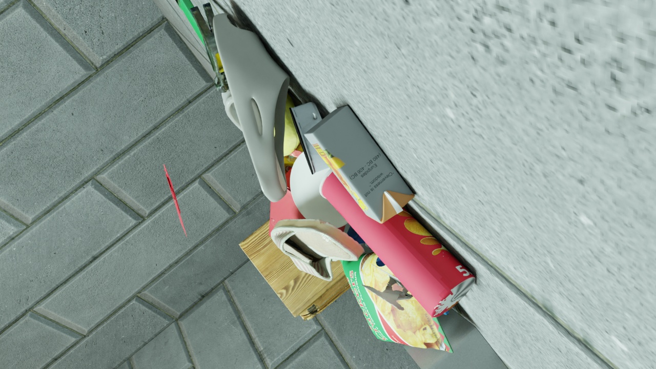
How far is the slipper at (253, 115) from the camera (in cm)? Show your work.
Opposite edges: (224, 14), (272, 202)
Actual size across the view ≈ 27.0 cm
Size in pixels = sqrt((272 - 224)^2 + (202 - 14)^2) = 194 px
Focal length ≈ 470 px
Distance = focal length * actual size / size in pixels = 470 * 27.0 / 194 = 65.4 cm
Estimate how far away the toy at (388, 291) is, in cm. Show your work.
Opposite edges: (346, 226), (412, 297)
Actual size across the view ≈ 14.1 cm
Size in pixels = sqrt((412 - 346)^2 + (297 - 226)^2) = 97 px
Distance = focal length * actual size / size in pixels = 470 * 14.1 / 97 = 68.3 cm
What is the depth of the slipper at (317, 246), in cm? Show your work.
Opposite edges: (270, 231), (332, 279)
Actual size across the view ≈ 12.1 cm
Size in pixels = sqrt((332 - 270)^2 + (279 - 231)^2) = 78 px
Distance = focal length * actual size / size in pixels = 470 * 12.1 / 78 = 72.9 cm
